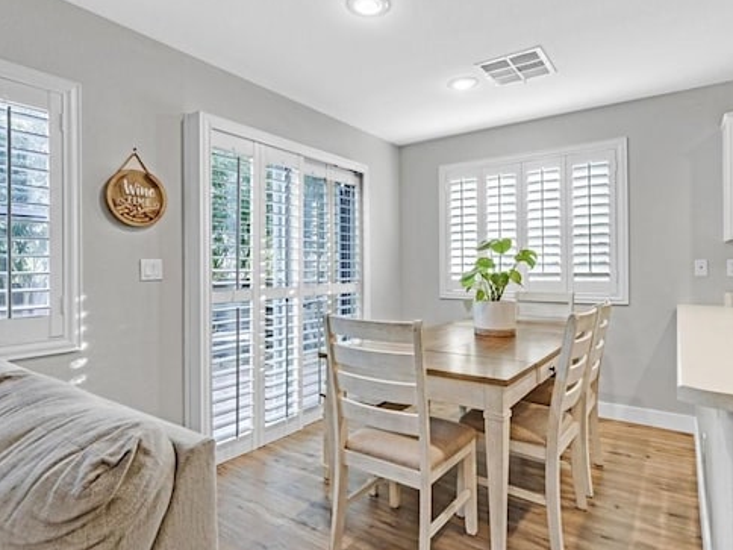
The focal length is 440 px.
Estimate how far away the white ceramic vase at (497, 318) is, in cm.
252.9
